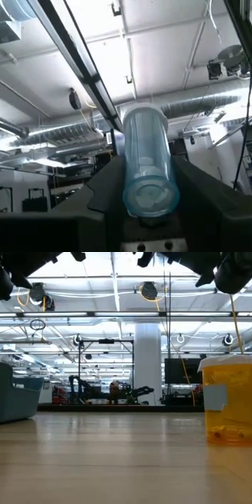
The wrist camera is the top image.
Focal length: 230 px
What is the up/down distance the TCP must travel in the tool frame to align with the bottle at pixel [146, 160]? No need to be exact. Up: 1cm
